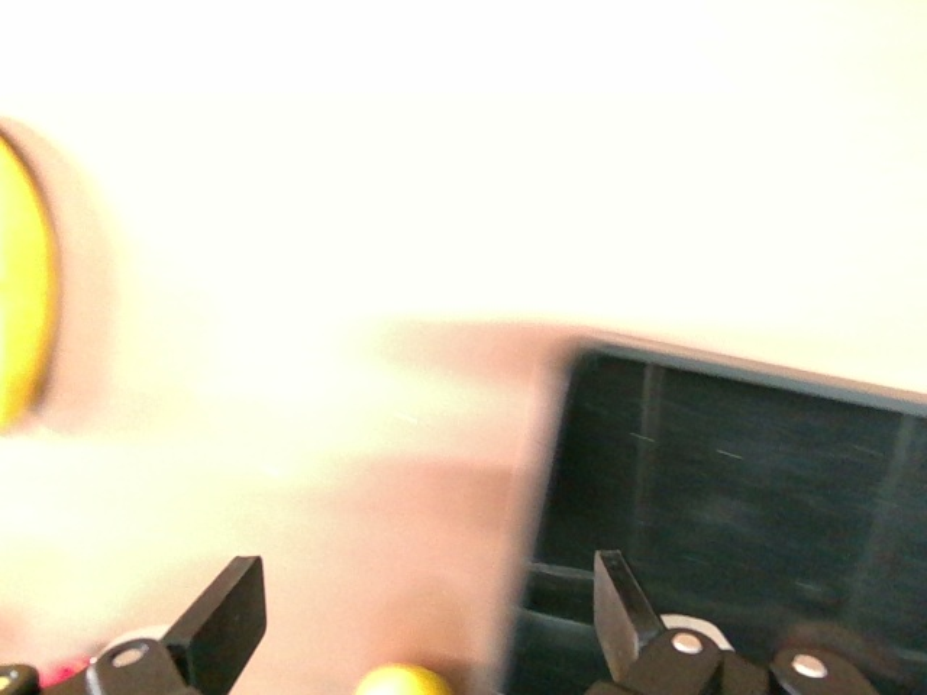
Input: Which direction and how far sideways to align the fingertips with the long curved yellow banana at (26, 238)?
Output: Maybe 22.5 cm left.
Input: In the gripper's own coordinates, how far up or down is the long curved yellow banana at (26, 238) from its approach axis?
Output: You'd move 11.2 cm up.
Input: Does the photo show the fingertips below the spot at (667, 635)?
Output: No.
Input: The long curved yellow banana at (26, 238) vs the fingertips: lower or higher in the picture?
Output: The long curved yellow banana at (26, 238) is higher in the picture.
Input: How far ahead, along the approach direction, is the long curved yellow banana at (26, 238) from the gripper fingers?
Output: I'd say 14.2 cm.
